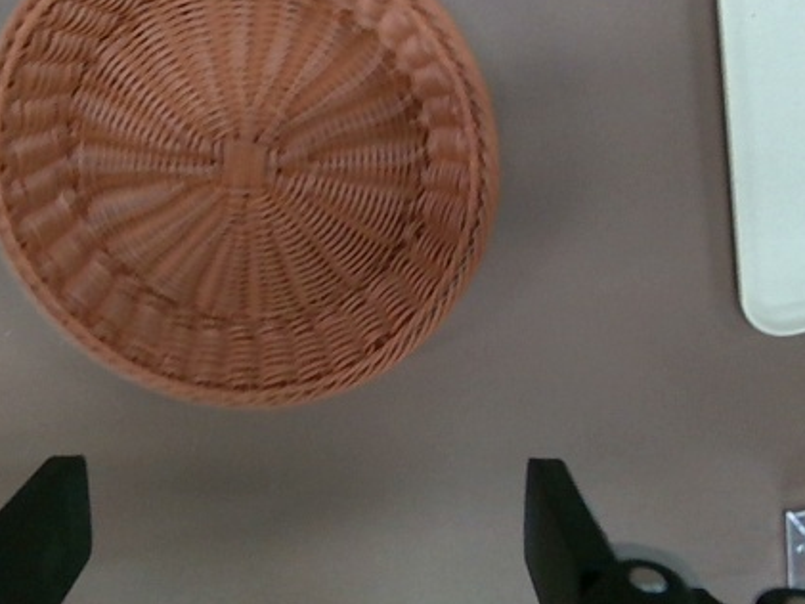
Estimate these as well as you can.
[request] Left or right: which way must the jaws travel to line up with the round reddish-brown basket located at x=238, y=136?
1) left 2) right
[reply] 1
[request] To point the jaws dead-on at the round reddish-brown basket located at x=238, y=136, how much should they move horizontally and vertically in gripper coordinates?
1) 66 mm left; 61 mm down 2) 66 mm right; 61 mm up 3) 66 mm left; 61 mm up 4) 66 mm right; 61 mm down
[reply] 3
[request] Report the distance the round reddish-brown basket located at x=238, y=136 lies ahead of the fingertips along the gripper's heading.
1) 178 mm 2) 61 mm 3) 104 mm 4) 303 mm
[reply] 4
